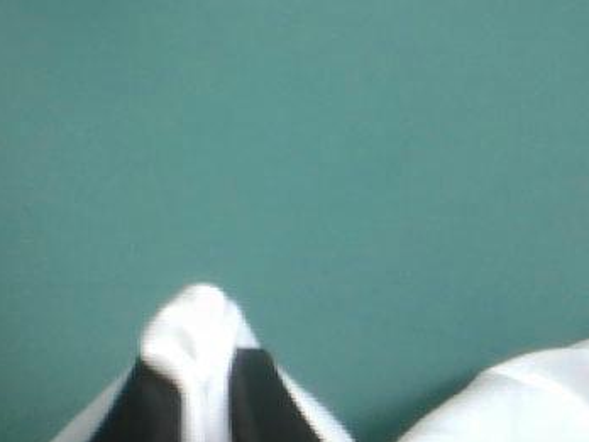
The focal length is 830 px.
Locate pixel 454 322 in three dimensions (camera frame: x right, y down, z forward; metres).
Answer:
(0.052, 0.034, 0.288)

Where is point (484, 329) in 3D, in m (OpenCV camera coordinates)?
(0.063, 0.036, 0.290)

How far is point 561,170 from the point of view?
0.319 metres

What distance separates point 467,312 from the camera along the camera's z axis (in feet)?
0.952

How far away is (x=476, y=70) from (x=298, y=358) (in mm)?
133

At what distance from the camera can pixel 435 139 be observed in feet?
1.018

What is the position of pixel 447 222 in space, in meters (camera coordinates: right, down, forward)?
(0.053, 0.000, 0.300)

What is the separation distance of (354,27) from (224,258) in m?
0.106

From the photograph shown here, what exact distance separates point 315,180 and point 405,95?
51 millimetres

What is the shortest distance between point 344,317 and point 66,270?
91 mm

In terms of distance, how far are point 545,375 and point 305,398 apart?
0.251 ft

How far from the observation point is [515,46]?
1.094ft

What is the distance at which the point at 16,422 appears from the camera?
9.45 inches

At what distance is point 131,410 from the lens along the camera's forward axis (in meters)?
0.096

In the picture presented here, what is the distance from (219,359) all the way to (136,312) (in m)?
0.154

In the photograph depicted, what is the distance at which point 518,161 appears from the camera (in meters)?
0.316

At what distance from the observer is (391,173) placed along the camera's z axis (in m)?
0.300

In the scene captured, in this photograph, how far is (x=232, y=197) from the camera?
28.1 centimetres
